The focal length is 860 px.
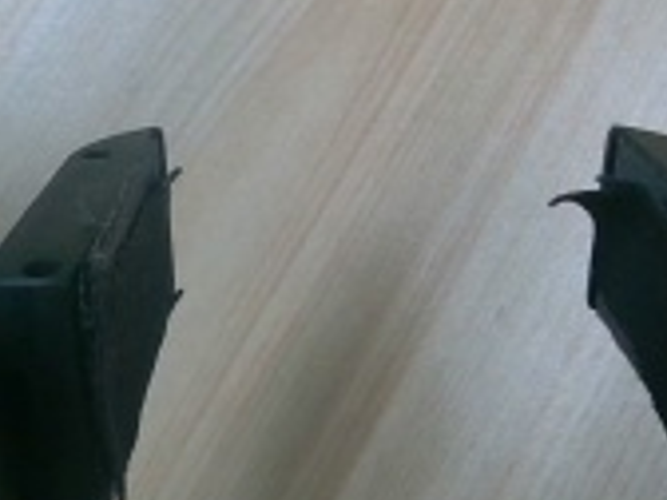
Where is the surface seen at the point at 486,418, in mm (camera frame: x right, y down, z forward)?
(28, 30, 157)

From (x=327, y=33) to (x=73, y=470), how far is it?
10.5cm

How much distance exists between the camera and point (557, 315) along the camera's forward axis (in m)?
0.160

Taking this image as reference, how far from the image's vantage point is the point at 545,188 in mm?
163

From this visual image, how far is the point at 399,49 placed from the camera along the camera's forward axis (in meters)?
0.164

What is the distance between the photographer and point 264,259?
0.520 feet

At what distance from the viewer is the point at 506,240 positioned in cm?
16.1

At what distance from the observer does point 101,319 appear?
81mm

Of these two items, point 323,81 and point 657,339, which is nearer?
point 657,339

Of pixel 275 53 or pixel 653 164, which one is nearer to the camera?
pixel 653 164

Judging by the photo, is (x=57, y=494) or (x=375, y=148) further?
(x=375, y=148)

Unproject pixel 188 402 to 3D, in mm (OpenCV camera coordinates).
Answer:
(-26, 27, 155)

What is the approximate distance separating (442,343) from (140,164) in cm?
7.7

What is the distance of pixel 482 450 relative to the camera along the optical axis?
0.157 meters

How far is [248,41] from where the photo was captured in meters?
0.163

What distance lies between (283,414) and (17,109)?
7.5 cm

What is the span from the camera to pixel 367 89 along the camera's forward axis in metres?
0.163

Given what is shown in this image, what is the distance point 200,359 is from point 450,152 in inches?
2.36

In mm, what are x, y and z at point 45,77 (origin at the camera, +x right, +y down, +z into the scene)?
(-54, -33, 160)

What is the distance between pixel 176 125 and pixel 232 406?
0.173ft

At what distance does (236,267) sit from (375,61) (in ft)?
0.155
